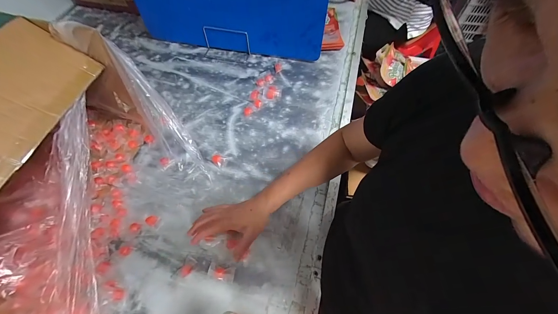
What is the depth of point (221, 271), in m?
0.47
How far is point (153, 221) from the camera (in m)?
0.52
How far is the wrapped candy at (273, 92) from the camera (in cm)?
71.1
